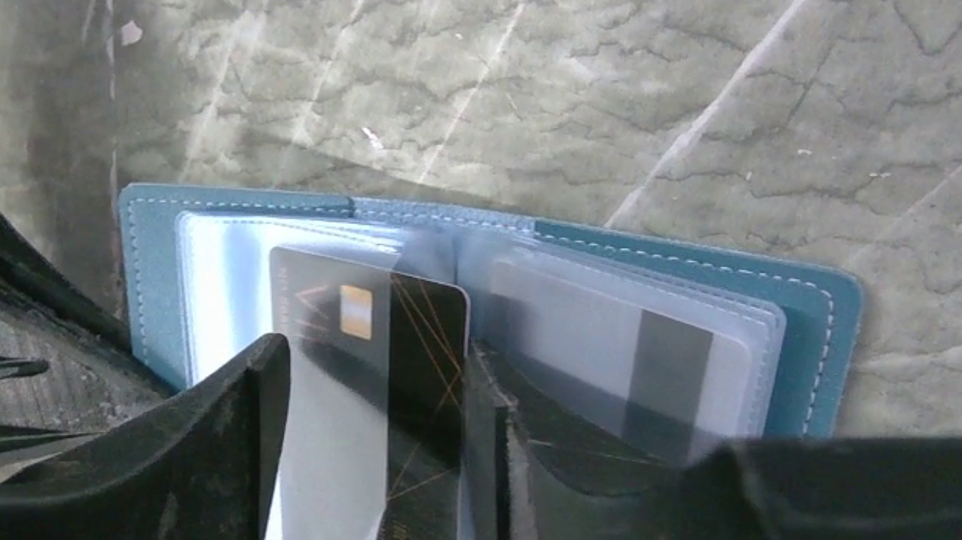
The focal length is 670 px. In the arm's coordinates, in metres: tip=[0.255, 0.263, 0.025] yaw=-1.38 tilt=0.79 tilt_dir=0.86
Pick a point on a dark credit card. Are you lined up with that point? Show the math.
Dark credit card: pixel (348, 304)
Where the gripper would land if lowered vertically: (373, 353)
Offset right in the image ≈ -0.006 m
Offset up in the image ≈ 0.011 m
Image right, in the arm's axes = (cos(yaw), sin(yaw)) = (cos(-1.38), sin(-1.38)) = (0.190, -0.982)
Image up, in the arm's axes = (-sin(yaw), cos(yaw)) = (0.982, 0.190)
Move = offset right × image right + offset up × image up = -0.006 × (0.190, -0.982) + 0.011 × (0.982, 0.190) = (0.010, 0.008) m
Goal = tip + move = (0.255, 0.263) + (0.010, 0.008) = (0.265, 0.271) m
Distance to move = √(0.010² + 0.008²) = 0.013 m
Lined up (within 0.02 m)? 0.013 < 0.02, so yes
